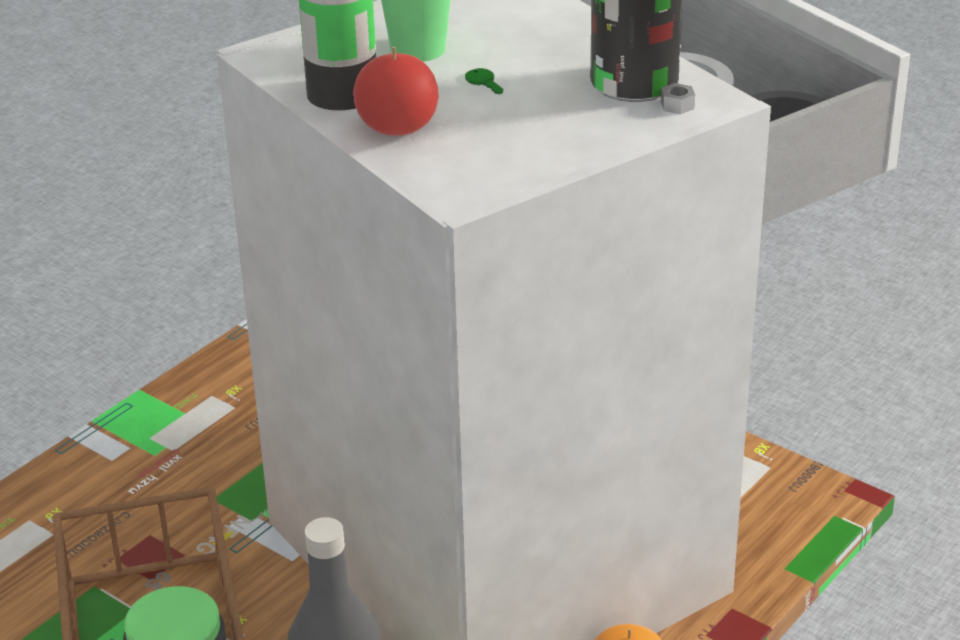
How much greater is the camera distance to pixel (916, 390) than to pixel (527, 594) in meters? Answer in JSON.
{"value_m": 1.86}
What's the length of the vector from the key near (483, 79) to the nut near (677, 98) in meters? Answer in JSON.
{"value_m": 0.17}
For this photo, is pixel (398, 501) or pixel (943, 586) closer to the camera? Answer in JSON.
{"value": "pixel (398, 501)"}
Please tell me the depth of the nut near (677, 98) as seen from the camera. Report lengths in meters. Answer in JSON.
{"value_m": 1.50}
